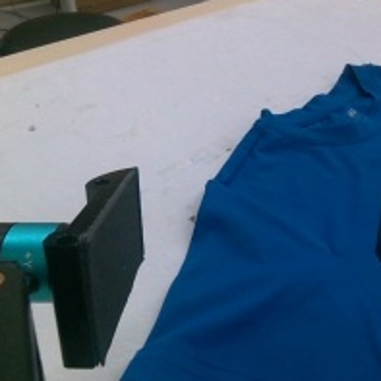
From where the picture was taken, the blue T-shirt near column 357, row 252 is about 233 mm away.
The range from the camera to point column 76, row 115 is 345 mm.
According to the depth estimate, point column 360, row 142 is 313 mm from the camera.
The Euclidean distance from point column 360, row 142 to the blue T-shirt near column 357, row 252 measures 114 mm.
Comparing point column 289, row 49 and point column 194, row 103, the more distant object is point column 289, row 49.
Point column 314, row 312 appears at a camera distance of 205 mm.
